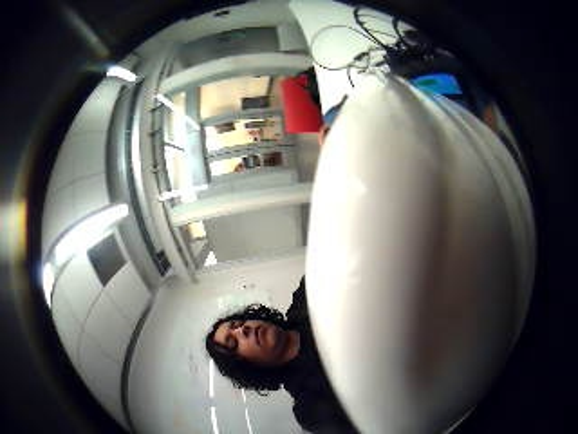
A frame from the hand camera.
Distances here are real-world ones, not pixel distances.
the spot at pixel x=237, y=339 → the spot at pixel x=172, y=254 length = 184.5 centimetres
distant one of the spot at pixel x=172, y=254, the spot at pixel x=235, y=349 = The spot at pixel x=172, y=254
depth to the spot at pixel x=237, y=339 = 33.2 centimetres
